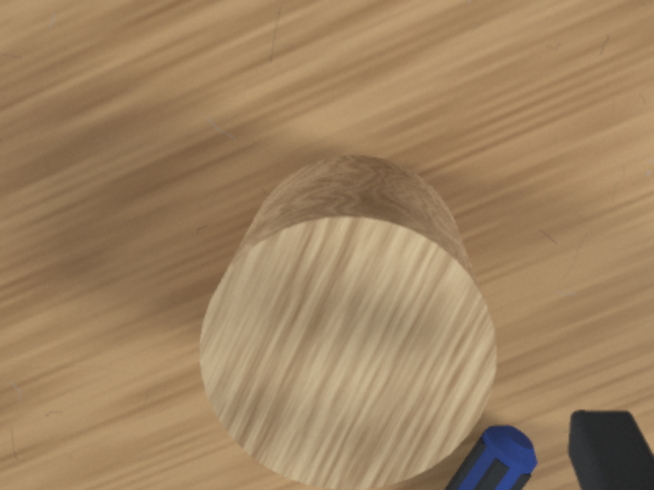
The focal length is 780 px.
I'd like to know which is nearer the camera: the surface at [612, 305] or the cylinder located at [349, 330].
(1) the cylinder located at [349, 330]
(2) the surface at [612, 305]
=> (1) the cylinder located at [349, 330]
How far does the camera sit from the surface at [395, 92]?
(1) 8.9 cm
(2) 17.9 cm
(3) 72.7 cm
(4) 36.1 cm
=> (2) 17.9 cm
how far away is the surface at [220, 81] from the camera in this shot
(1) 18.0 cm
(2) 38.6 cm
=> (1) 18.0 cm
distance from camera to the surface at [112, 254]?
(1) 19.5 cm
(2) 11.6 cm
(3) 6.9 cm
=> (1) 19.5 cm
